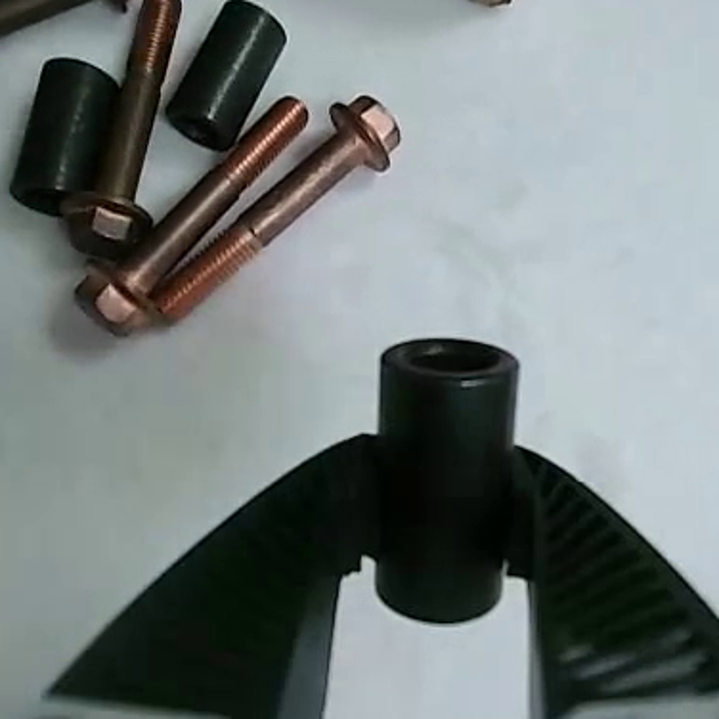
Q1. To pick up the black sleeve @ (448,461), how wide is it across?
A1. 20 mm

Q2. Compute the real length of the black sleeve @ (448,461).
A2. 44 mm

